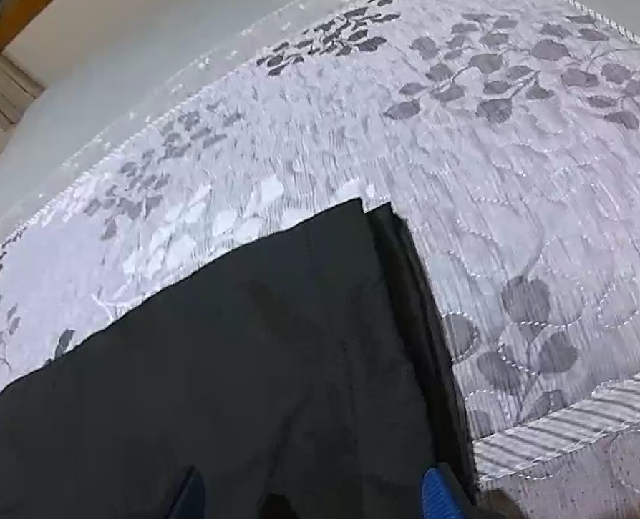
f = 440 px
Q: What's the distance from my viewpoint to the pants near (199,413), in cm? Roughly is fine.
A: 18cm
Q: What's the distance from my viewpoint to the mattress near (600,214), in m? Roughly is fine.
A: 0.16m
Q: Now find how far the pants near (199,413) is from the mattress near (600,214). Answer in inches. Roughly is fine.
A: 8in
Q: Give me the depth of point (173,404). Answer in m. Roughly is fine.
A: 0.19m
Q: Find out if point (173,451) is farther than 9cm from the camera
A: yes
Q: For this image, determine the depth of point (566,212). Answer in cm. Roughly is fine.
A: 17cm
